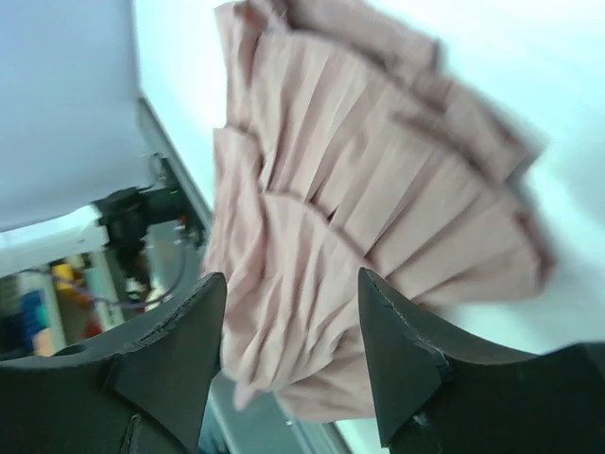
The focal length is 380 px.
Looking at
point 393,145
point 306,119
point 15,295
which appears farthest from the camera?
point 15,295

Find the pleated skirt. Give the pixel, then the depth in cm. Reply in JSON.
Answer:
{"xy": [369, 235], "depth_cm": 27.3}

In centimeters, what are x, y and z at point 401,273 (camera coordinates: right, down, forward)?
(6.7, 3.0, 25.8)

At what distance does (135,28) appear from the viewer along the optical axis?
0.692 meters

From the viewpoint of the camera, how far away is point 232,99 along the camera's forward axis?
15.73 inches

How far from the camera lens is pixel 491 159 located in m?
0.185

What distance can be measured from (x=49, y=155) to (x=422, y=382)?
958 mm

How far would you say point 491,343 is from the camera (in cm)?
7.7

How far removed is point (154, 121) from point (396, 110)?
2.101 feet

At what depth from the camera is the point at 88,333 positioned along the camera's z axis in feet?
7.533

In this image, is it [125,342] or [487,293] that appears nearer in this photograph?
[125,342]

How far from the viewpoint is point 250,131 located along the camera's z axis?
0.385 metres

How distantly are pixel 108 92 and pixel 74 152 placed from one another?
0.167 meters

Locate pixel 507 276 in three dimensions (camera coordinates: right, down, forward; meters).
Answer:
(0.105, 0.024, 0.193)

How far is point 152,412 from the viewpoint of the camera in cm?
7.7

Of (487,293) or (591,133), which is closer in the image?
(591,133)

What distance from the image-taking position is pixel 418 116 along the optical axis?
0.215m

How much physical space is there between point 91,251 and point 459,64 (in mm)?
596
